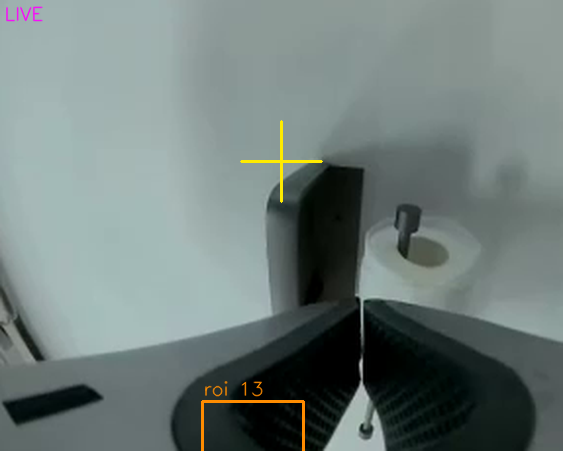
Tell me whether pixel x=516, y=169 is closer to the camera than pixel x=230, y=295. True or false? true
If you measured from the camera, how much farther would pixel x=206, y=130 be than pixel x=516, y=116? around 135 mm
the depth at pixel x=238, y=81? around 278 mm
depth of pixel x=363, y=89 around 230 mm
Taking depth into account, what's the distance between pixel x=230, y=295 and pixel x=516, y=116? around 383 mm
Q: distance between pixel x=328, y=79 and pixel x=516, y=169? around 191 mm
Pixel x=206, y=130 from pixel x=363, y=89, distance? around 177 mm
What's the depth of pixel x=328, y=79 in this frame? around 239 mm
